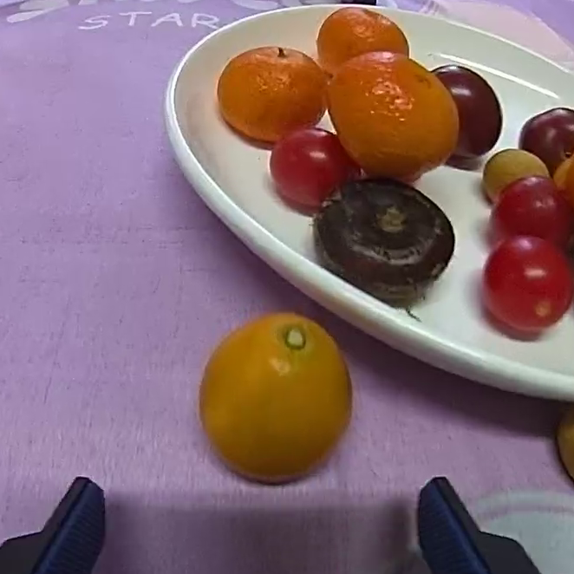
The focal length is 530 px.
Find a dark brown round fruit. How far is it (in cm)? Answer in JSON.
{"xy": [385, 237], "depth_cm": 14.9}
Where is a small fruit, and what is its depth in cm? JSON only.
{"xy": [274, 386], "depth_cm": 11.1}
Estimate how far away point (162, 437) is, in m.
0.140
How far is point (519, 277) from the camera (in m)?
0.142
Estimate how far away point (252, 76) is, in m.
0.183
